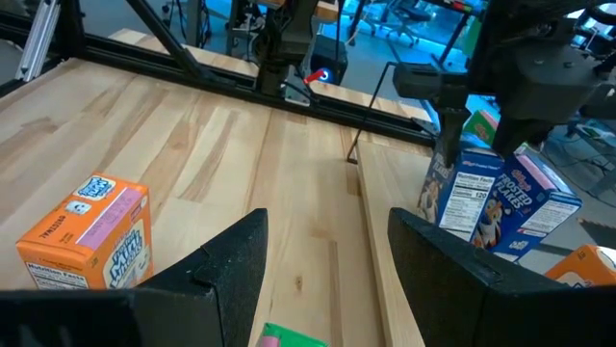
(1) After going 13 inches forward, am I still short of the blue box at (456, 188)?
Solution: nope
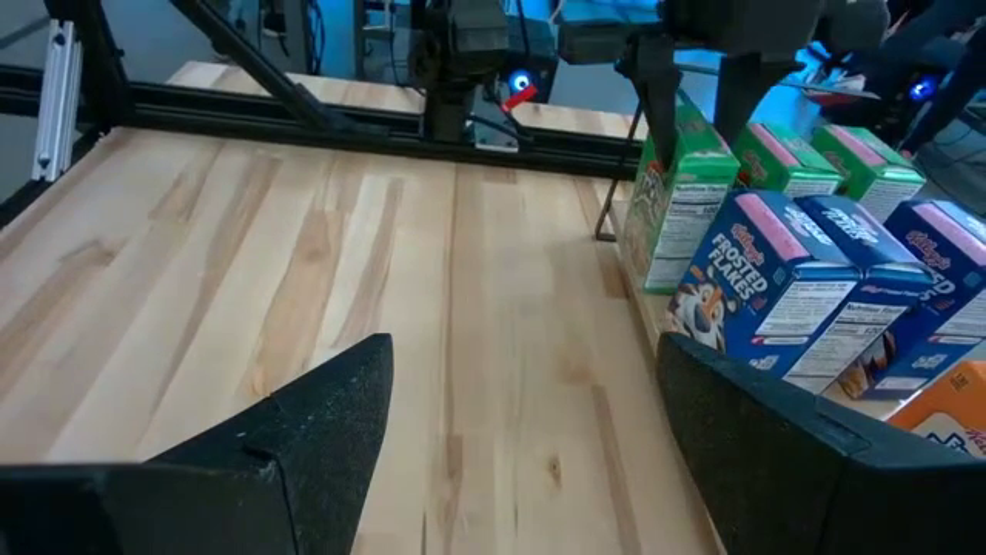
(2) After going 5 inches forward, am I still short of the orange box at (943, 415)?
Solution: nope
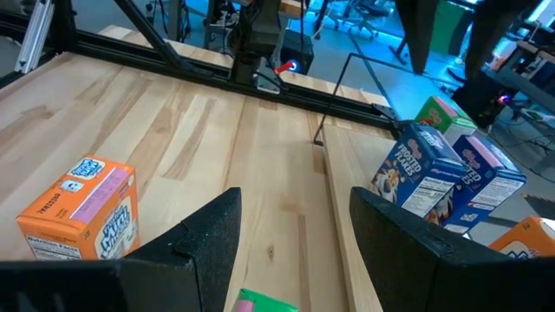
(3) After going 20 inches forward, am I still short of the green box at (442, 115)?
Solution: nope
